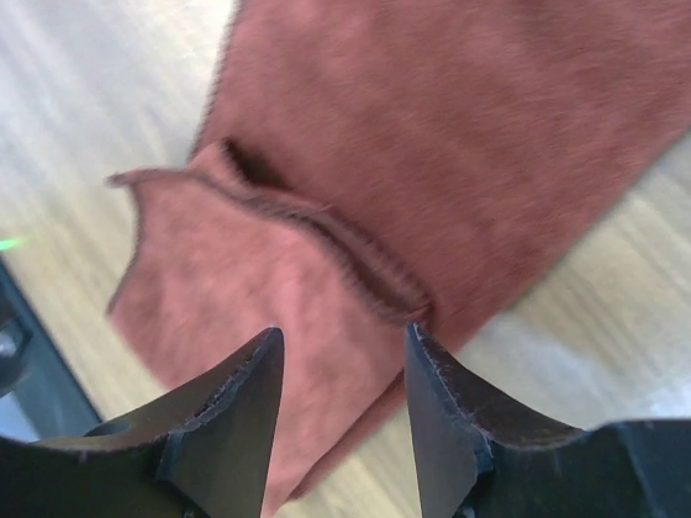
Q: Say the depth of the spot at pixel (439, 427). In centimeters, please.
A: 7.6 cm
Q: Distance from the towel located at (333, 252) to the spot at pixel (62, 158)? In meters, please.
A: 0.224 m
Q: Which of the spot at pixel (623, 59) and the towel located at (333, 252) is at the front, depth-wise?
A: The spot at pixel (623, 59)
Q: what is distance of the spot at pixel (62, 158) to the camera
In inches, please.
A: 12.1 in
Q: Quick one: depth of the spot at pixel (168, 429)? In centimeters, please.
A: 7.3 cm
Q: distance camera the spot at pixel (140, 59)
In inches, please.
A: 9.4 in
